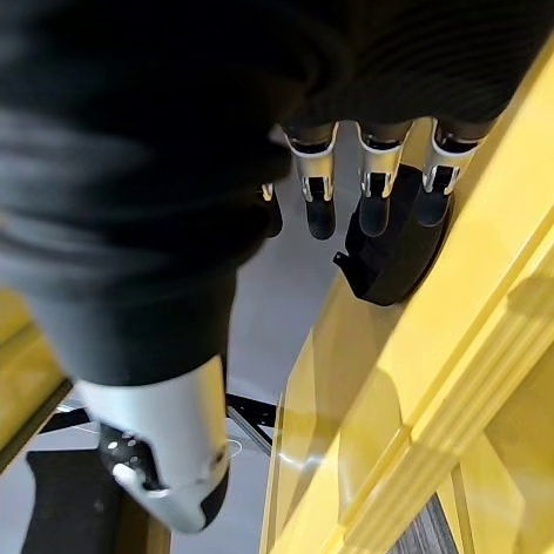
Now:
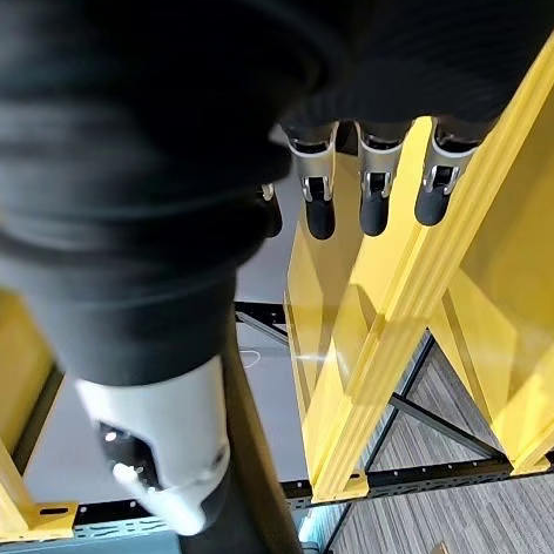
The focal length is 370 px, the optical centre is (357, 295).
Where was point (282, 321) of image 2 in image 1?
[271, 423]
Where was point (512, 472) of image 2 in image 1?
out of view
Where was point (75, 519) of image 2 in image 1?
out of view
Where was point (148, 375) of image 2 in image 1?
on the gripper
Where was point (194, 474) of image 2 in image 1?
on the gripper
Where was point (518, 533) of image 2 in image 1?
out of view
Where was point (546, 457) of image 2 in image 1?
out of view
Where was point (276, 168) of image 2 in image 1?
on the gripper
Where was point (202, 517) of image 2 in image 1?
on the gripper
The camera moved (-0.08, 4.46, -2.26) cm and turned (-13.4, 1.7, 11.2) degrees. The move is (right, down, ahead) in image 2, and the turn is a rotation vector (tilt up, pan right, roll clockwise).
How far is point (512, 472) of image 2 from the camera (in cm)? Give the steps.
Same point in image 1: out of view, so can't triangulate
Estimated depth ≈ 61.4 cm
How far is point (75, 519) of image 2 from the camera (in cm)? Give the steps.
Same point in image 1: out of view, so can't triangulate
Estimated depth ≈ 44.4 cm
